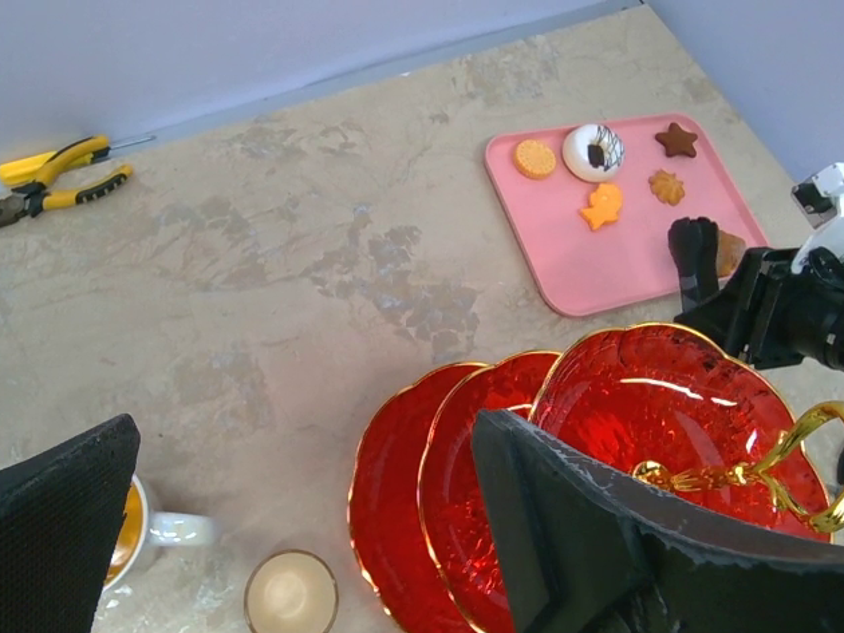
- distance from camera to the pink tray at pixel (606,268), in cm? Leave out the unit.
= 60.9
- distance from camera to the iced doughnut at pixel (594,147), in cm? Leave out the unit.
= 62.9
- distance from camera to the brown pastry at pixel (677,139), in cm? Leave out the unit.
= 68.8
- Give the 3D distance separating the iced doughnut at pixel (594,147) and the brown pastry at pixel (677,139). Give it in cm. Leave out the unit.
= 14.3
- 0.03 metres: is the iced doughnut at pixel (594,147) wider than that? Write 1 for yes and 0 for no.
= 1
